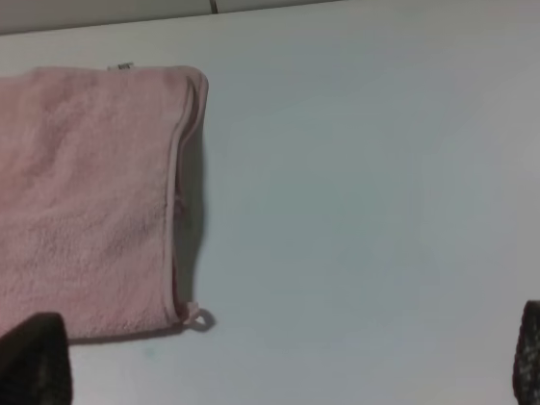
1. Could you estimate how far the spot at [433, 185] is from the camera, in centimetres? Leave out the unit.
48
2. Could you estimate how far the spot at [394, 13] is from the camera, in centimetres? Leave out the unit.
64
3. Could you estimate how far the spot at [198, 399] is from the camera, in centimetres? Leave out the unit.
38
4. Could you estimate how far the spot at [399, 100] is from the camera, in centimetres? Leave out the unit.
55
5. Could you estimate how far the spot at [354, 388] is from the camera, in centimetres? Leave out the unit.
38
6. Could you estimate how far the spot at [306, 237] is from the camera, in centimetres? Leave out the unit.
46
